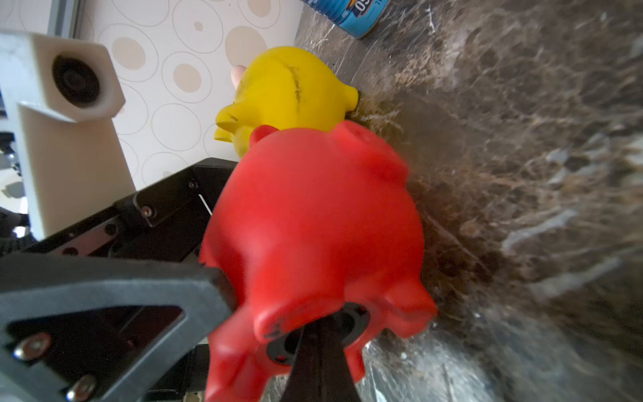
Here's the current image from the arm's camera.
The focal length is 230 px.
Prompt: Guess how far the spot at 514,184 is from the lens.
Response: 8.9 centimeters

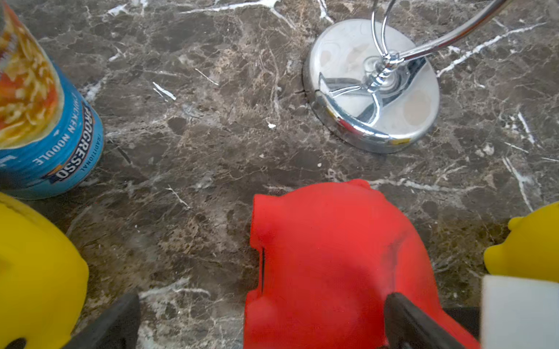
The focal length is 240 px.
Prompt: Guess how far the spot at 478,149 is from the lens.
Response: 28.6 centimeters

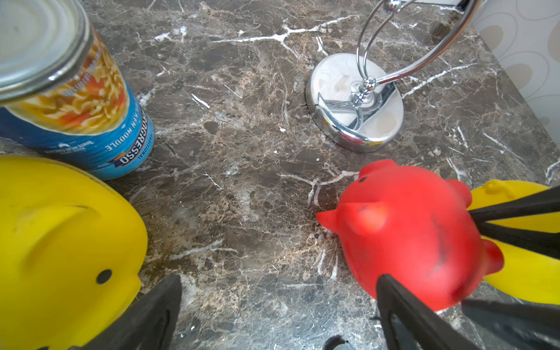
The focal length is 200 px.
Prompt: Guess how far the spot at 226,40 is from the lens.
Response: 27.4 centimeters

